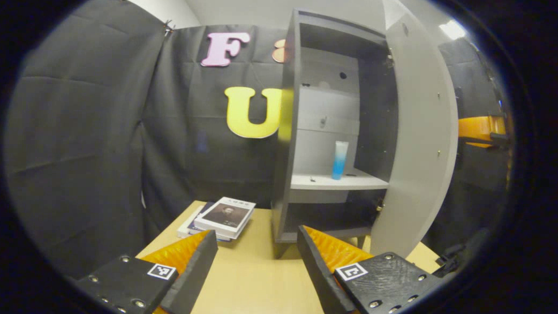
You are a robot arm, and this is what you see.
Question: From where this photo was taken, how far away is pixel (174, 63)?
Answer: 31in.

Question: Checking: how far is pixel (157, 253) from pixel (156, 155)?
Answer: 36in.

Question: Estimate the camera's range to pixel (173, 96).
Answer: 31in.

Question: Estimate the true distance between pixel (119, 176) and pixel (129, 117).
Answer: 14in.

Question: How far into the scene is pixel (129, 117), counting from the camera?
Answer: 24in.

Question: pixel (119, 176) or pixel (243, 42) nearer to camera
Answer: Pixel (119, 176).

